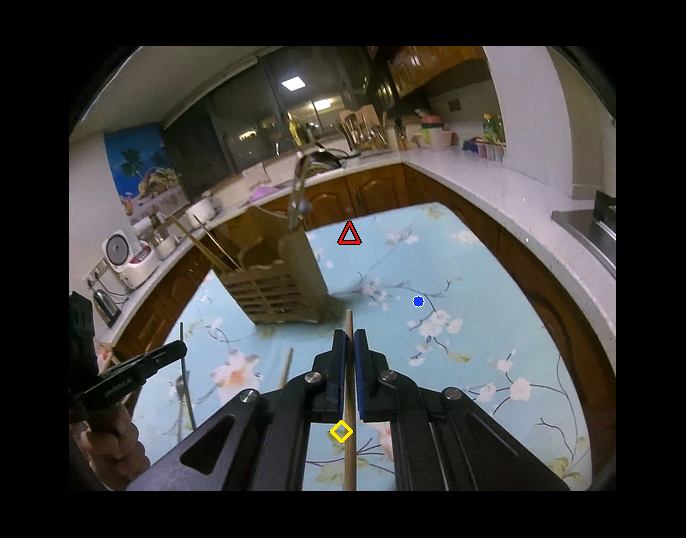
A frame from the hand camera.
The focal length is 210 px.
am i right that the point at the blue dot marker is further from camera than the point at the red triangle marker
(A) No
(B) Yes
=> A
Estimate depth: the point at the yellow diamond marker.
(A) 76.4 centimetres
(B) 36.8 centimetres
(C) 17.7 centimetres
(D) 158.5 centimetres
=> C
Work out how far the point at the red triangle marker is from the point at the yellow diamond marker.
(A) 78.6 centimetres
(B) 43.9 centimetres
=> B
